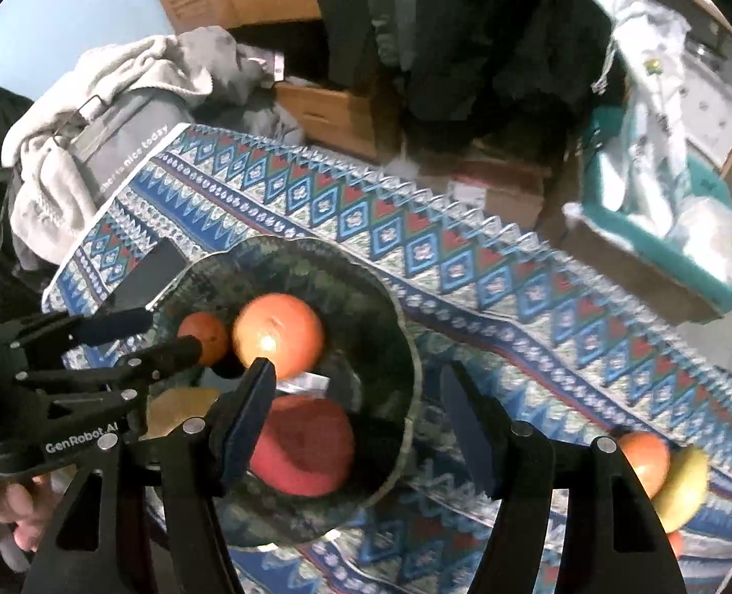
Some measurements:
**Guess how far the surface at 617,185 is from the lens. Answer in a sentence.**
The estimated depth of the surface at 617,185 from the camera is 0.327 m.

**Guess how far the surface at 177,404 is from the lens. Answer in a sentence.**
The estimated depth of the surface at 177,404 from the camera is 0.193 m.

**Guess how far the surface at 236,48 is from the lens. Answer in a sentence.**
The estimated depth of the surface at 236,48 from the camera is 0.538 m.

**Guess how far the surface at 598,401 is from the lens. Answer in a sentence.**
The estimated depth of the surface at 598,401 from the camera is 0.196 m.

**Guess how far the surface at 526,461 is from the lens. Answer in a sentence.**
The estimated depth of the surface at 526,461 from the camera is 0.063 m.

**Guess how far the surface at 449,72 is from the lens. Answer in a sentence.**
The estimated depth of the surface at 449,72 from the camera is 0.340 m.

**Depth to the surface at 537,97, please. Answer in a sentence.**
From the viewpoint of this photo, the surface at 537,97 is 0.364 m away.

